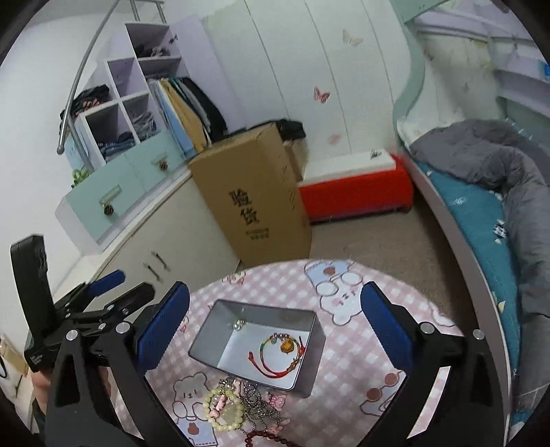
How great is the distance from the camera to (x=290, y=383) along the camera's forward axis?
8.01 inches

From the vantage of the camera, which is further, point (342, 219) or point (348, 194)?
point (342, 219)

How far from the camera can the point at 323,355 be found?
0.22 m

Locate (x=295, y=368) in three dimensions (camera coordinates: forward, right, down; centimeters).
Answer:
(21.8, 2.6, 17.9)

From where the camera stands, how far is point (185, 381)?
238 mm

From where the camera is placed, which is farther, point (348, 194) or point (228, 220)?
point (348, 194)

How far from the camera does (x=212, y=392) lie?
0.699ft

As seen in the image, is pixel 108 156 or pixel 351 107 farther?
pixel 351 107

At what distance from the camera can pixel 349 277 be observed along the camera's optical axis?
0.980 feet

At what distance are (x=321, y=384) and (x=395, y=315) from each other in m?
0.19

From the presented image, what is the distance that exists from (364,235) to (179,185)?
1.16m

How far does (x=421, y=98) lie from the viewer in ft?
3.44

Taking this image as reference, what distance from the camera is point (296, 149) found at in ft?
4.50

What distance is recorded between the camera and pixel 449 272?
83.0 cm

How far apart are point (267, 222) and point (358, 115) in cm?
101.4

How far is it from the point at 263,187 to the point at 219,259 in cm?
51.7

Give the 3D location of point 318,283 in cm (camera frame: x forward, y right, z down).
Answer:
(31.7, 6.8, 9.2)

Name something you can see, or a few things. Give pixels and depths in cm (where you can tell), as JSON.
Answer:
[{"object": "round pink checked table", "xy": [347, 364], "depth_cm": 20.1}, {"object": "cream bead bracelet", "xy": [225, 409]}, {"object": "grey metal tin", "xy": [311, 374], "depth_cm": 18.9}, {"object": "tall cardboard box", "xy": [254, 196], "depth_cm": 106.5}, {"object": "dark red bead bracelet", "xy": [264, 438]}]
